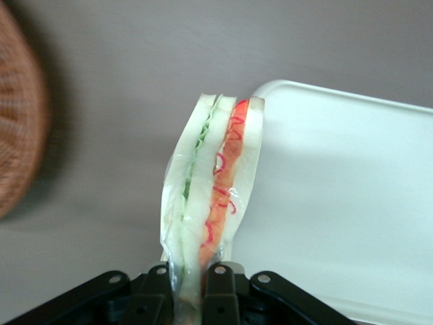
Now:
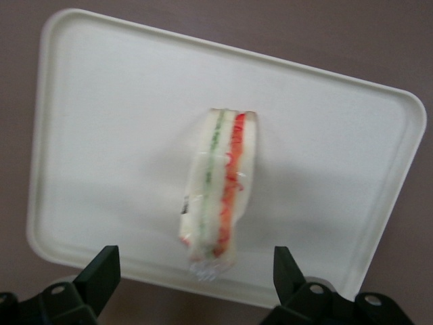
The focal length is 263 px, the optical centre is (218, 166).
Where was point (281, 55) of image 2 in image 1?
out of view
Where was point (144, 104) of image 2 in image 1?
[330, 158]
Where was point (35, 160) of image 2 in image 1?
hidden
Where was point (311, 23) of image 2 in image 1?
out of view
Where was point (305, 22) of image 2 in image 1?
out of view
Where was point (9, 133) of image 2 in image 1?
hidden
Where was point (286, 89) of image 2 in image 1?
out of view
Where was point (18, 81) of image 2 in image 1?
hidden
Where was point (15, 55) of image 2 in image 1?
hidden
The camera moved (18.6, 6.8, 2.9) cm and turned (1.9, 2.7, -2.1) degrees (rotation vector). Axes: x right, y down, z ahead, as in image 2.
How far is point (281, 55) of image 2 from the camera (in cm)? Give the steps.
Same point in image 1: out of view, so can't triangulate
Estimated depth ≈ 25.5 cm
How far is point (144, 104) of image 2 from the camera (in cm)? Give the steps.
Same point in image 1: (330, 158)
Lens distortion: small
Corrected for the turn = (330, 158) rotated by (-1.9, -2.7, 2.1) degrees = (316, 171)
Shift in x = 316 - 144 = 172 px
Pixels from centre = 316 - 218 = 98 px
Depth = (focal length · move right - pixels from centre · move ahead) / shift = (263 · 18.6 - 98 · 2.9) / 172 = (4891.8 - 284.2) / 172 = 4607.6 / 172 = 26.8 cm
